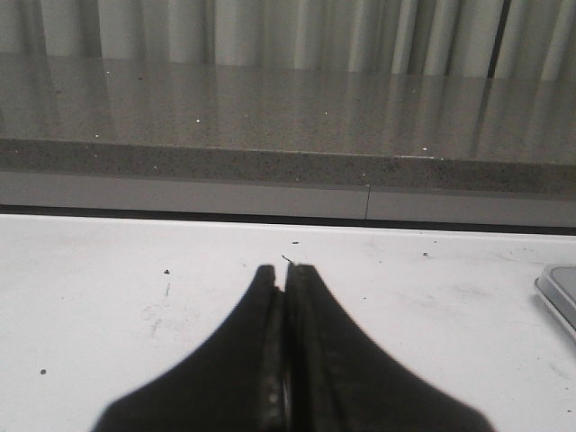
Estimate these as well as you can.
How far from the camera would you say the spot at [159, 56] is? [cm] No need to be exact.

113 cm, roughly.

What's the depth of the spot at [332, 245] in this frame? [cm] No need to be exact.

That's 51 cm.

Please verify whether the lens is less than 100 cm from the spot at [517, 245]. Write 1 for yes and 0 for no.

1

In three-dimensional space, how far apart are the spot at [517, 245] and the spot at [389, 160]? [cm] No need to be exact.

About 18 cm.

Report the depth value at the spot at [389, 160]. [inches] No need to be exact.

That's 20 in.

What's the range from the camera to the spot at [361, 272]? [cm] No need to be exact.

Somewhere near 46 cm.

